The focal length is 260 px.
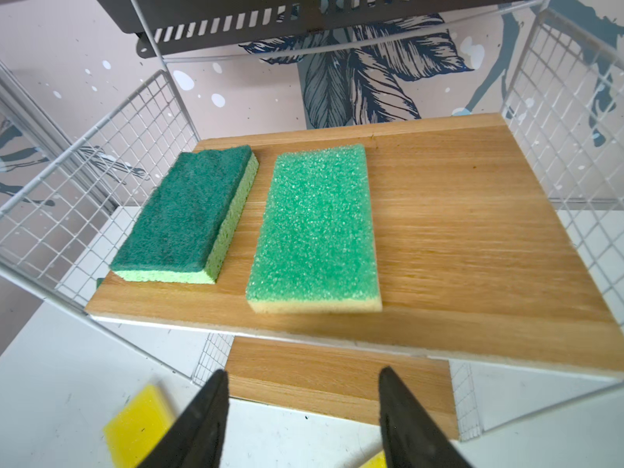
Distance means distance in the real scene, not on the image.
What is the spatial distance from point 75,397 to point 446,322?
523 millimetres

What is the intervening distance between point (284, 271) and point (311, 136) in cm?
15.5

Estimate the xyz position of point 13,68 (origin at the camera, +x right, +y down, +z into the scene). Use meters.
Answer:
(-0.544, -0.282, 0.455)

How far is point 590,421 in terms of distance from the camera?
29.6 centimetres

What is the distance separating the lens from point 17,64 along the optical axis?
45.0 cm

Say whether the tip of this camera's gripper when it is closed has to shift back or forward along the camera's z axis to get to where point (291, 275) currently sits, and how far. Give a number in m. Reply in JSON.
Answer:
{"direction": "forward", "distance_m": 0.044}

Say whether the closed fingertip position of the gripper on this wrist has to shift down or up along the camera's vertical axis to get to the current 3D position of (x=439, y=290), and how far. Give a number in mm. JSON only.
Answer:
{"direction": "up", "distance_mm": 21}

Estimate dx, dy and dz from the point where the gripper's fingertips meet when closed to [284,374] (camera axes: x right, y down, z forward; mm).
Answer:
(-33, 125, 255)

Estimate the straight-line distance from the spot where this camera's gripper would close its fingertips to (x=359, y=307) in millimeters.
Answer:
51

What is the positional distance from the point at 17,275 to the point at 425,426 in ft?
0.667

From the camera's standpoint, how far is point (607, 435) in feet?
0.947

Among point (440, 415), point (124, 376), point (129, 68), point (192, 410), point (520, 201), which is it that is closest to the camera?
point (192, 410)

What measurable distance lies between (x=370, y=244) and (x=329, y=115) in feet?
1.218

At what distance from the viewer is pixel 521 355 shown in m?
0.119

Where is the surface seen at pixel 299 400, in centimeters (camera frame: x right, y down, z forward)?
(-1.6, 19.4, 33.1)

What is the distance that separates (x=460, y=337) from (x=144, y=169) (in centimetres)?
70.4

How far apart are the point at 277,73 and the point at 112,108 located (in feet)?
1.121

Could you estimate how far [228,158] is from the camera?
0.711 feet

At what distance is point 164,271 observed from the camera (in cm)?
16.2

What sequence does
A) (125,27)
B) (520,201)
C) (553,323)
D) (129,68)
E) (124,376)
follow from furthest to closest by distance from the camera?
(129,68) > (124,376) > (125,27) > (520,201) > (553,323)

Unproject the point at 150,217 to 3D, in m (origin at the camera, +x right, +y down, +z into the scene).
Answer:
(-0.117, -0.012, 0.187)

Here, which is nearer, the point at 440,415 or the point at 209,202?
the point at 209,202

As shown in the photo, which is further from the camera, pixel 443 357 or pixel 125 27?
pixel 125 27

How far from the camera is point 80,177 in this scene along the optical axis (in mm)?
600

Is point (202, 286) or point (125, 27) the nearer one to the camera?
point (202, 286)

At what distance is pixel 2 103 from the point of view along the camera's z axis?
0.469 meters

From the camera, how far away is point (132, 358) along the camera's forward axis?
40.8cm
